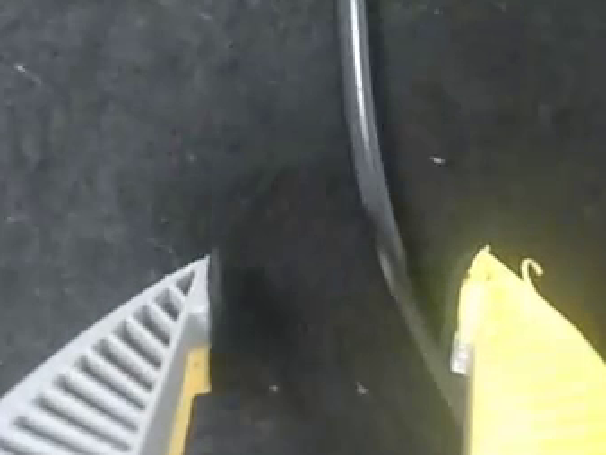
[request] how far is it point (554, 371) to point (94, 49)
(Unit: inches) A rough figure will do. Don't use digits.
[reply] three inches
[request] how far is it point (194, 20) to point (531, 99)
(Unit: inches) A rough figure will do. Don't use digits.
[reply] two inches
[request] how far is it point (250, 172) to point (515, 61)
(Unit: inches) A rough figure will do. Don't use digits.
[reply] two inches
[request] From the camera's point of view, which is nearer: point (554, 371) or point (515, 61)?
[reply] point (554, 371)
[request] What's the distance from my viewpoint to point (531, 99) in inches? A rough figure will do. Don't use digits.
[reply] five inches
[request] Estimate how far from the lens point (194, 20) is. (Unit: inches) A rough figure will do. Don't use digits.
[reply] five inches
